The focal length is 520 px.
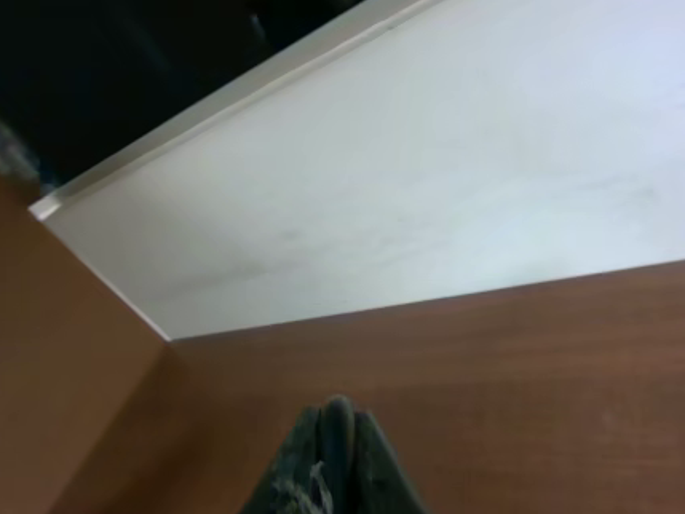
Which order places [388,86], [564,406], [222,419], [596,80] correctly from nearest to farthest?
[596,80], [564,406], [388,86], [222,419]

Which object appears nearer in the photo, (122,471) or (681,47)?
(681,47)

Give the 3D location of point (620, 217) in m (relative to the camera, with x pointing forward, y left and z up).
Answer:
(0.556, -0.300, 0.042)

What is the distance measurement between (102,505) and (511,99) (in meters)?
0.841

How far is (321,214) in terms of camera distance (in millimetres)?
718

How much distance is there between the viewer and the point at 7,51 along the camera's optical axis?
917 mm

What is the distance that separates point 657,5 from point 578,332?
12.85 inches

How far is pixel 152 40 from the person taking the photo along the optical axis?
912 mm

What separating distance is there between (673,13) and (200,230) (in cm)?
67.4

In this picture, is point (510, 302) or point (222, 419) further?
point (222, 419)

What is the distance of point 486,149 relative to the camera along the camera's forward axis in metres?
0.558

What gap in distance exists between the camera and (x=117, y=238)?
0.952m

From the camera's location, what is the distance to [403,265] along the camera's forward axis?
2.386 feet

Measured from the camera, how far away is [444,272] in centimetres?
70.7

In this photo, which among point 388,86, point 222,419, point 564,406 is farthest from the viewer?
point 222,419

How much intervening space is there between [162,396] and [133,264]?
0.846 feet

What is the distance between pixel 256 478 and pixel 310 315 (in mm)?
292

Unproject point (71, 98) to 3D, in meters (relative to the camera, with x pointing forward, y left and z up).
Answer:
(0.938, 0.496, 0.290)

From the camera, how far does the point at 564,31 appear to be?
1.484 feet

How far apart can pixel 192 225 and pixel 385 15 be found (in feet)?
1.574

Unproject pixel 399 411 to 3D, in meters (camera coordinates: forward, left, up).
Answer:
(0.627, -0.069, -0.186)

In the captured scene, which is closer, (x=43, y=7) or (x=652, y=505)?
(x=652, y=505)

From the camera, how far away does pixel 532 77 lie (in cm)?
48.9
